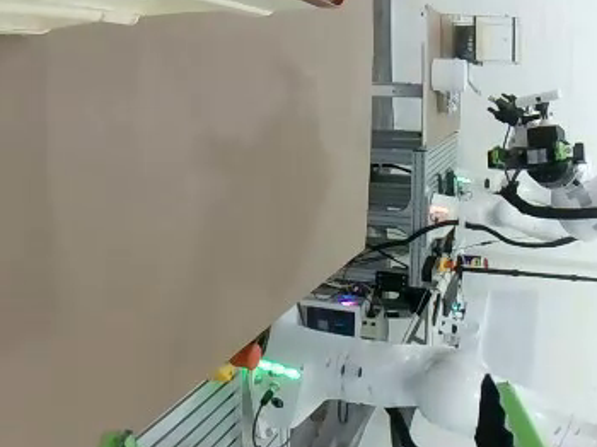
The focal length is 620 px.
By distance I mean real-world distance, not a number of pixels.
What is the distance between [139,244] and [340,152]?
1.734ft

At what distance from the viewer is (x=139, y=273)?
500mm

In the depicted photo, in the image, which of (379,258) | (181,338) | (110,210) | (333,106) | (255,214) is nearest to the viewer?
(110,210)

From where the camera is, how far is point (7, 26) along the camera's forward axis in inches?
12.57

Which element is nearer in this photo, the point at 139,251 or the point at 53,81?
the point at 53,81

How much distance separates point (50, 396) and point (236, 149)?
33.0 centimetres

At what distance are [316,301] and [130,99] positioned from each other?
2.664m

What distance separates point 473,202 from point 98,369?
2.464m

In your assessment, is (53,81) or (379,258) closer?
(53,81)

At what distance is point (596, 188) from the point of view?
94.3 cm

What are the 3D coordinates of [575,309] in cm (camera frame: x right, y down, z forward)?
(201.9, 59.8, 417.1)

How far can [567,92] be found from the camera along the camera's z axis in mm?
4183

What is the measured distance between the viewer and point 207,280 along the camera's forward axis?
609mm

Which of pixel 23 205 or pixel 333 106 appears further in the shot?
pixel 333 106

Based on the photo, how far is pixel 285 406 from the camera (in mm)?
1029

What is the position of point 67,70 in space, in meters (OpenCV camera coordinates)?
(-0.156, -0.106, 0.395)

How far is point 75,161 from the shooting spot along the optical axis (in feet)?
1.360

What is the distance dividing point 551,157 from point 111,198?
69.4 centimetres

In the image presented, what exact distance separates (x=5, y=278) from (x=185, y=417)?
1.794ft

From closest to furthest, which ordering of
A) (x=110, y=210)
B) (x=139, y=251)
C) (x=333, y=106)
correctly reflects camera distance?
(x=110, y=210)
(x=139, y=251)
(x=333, y=106)

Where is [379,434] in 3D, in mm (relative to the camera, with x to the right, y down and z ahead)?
(597, 1513, 4276)

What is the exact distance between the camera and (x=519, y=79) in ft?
14.087

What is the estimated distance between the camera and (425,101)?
2.485 meters
